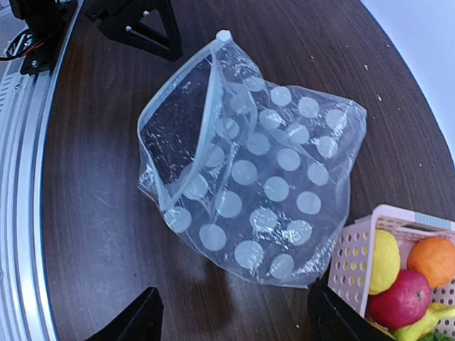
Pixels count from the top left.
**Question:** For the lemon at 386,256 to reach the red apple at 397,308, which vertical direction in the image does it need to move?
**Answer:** Down

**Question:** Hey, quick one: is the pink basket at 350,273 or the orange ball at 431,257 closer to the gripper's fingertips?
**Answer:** The pink basket

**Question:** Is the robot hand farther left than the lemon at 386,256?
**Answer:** Yes

